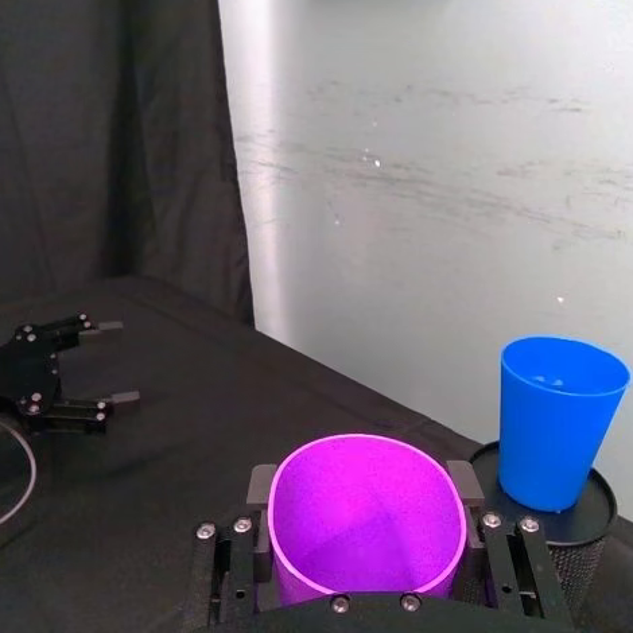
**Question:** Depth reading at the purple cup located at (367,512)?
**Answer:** about 6.6 in

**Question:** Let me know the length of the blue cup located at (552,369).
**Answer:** about 3.7 in

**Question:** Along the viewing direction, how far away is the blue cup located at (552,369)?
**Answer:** about 12.2 in

